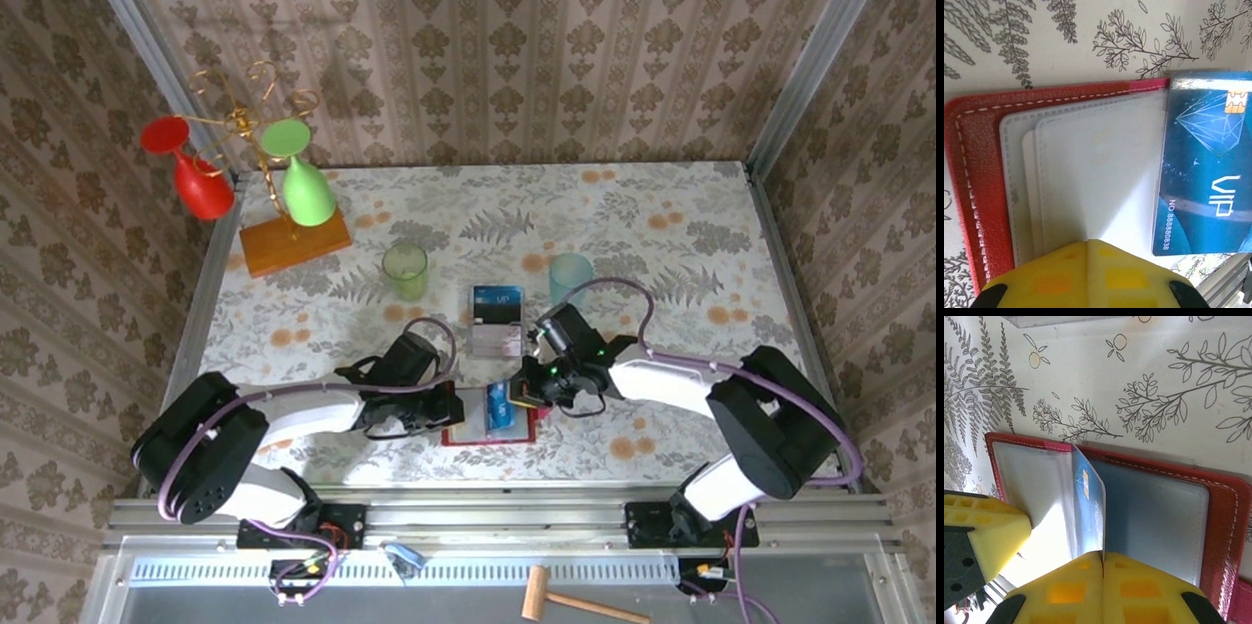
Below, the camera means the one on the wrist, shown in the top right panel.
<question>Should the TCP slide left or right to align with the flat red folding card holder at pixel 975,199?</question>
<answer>Should be left.</answer>
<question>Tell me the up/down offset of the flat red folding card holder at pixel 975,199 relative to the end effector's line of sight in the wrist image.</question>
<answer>I'd say 32 mm up.</answer>
